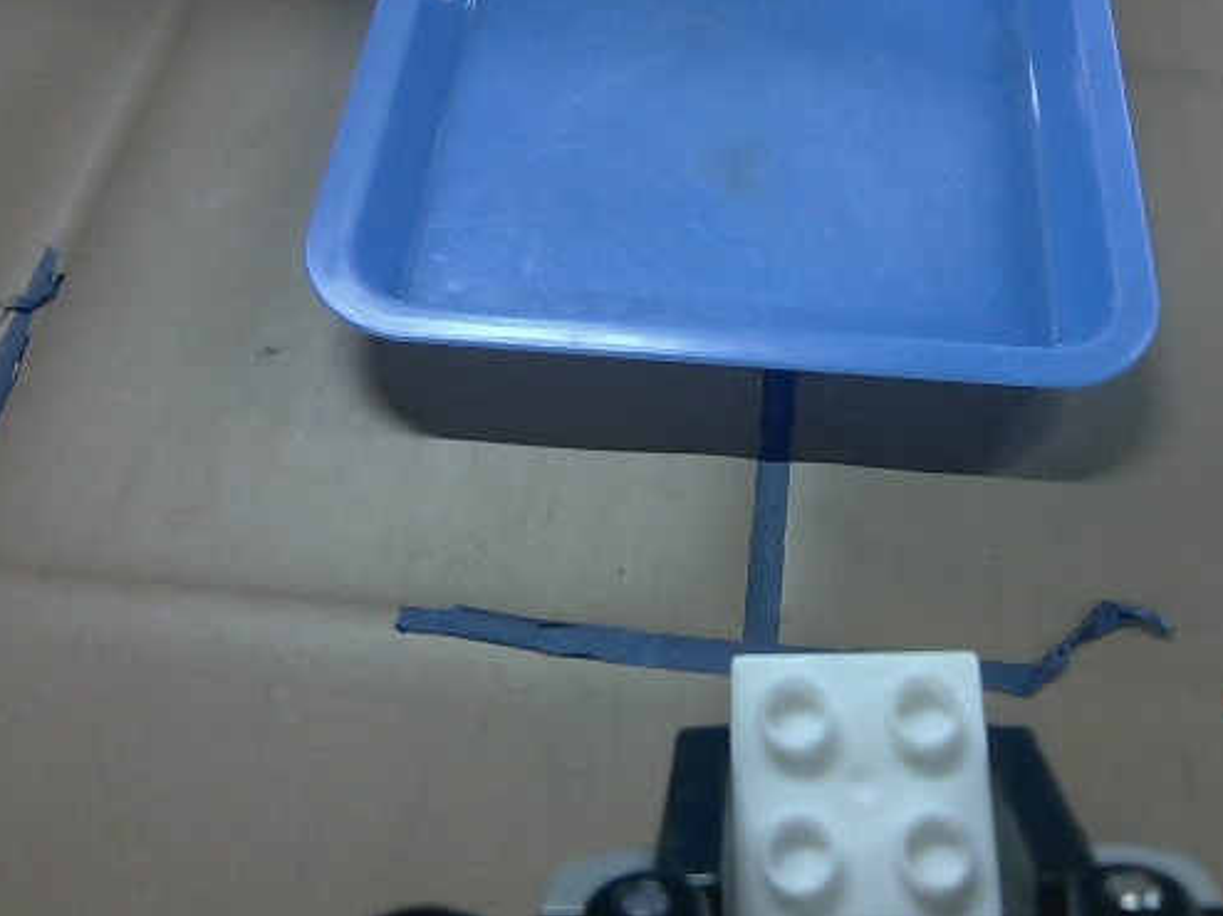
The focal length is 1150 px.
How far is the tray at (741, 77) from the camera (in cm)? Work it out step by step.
Physical span ≈ 26.4 cm
Edges: (355, 89), (1120, 89)
Span in pixels = 1120 − 355 = 765 px
Depth = focal length × physical span / span in pixels = 1150 × 26.4 / 765 = 39.7 cm
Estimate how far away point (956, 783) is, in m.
0.138
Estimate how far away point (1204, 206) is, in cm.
42.5
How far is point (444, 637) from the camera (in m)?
0.320
